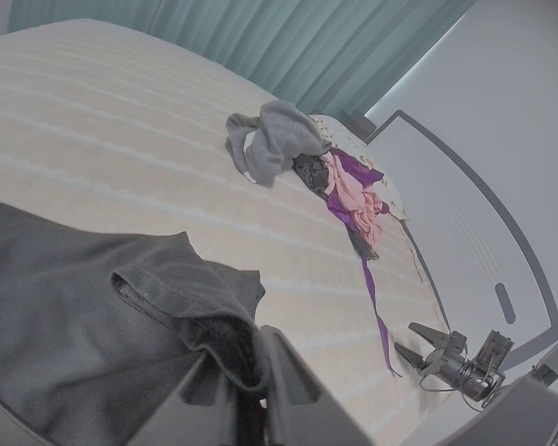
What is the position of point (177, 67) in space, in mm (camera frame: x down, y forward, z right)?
(-522, 493, -317)

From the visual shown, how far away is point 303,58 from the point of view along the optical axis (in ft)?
3.698

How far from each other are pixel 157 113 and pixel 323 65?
1387 mm

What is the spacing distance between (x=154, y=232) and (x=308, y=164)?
0.398 meters

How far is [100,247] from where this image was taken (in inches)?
4.77

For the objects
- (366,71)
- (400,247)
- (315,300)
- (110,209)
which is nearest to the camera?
(110,209)

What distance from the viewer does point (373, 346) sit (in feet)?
0.937

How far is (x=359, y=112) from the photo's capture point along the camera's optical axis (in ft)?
4.724

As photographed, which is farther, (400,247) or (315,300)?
(400,247)

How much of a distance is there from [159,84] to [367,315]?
66.9 cm

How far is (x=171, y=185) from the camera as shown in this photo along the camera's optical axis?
223mm

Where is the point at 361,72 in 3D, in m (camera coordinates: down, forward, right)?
(-1.112, 1.216, 0.646)

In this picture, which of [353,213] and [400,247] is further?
[400,247]

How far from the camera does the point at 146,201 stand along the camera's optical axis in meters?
0.188

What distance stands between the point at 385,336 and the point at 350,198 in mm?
314

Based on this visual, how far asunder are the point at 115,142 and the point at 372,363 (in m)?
0.508

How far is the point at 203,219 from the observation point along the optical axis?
224 mm

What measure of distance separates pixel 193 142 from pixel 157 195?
146mm

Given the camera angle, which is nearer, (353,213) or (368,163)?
(353,213)

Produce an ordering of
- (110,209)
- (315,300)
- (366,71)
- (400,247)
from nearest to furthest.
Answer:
(110,209), (315,300), (400,247), (366,71)

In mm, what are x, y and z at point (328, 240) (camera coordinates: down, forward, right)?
(33, 383, 98)

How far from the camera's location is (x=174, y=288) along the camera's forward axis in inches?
4.61

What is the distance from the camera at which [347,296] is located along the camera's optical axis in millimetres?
315
